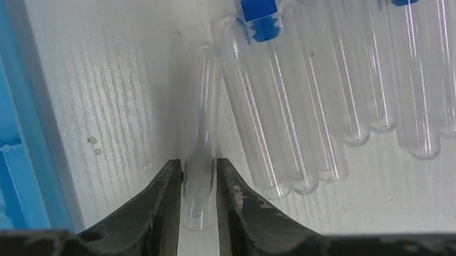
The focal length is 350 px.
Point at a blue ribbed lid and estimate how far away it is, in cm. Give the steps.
Position in the image: (260, 5)
Opposite edges: (243, 10), (274, 1)
Size in pixels = sqrt((274 - 243)**2 + (10 - 1)**2) = 32 px
True size ~ 1.2 cm
Distance = focal length * true size / size in pixels = 350 * 1.2 / 32 = 13.1 cm
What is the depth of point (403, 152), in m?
0.15
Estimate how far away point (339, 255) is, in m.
0.03
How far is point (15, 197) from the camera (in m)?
0.15
